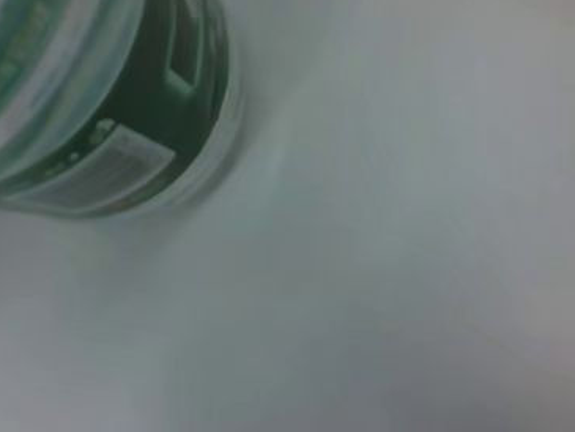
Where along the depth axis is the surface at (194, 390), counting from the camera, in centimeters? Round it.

20

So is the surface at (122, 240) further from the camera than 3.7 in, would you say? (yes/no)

Yes

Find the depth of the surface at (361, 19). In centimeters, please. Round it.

20

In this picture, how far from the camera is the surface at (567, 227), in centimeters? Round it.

19

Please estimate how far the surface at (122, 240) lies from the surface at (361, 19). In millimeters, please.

70

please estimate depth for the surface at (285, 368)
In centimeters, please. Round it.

20

